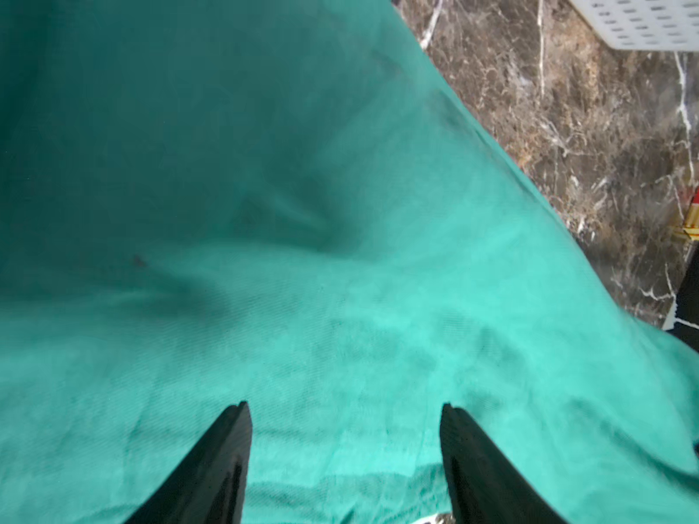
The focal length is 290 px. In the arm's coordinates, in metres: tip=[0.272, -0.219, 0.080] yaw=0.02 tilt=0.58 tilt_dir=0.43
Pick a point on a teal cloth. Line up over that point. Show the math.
Teal cloth: pixel (174, 288)
Where the gripper would land: (299, 350)
Gap right in the picture ≈ -0.045 m
Gap up in the picture ≈ 0.034 m
Picture right, in the arm's axes = (cos(yaw), sin(yaw)) = (cos(0.02), sin(0.02)) = (1.000, 0.020)
Picture up, in the arm's axes = (-sin(yaw), cos(yaw)) = (-0.020, 1.000)
Move = gap right × picture right + gap up × picture up = -0.045 × (1.000, 0.020) + 0.034 × (-0.020, 1.000) = (-0.046, 0.033) m
Target = tip + move = (0.272, -0.219) + (-0.046, 0.033) = (0.226, -0.186) m
Distance to move = √((-0.046)² + 0.033²) = 0.057 m
Lined up to begin with (within 0.02 m)? 0.057 ≥ 0.02, so no
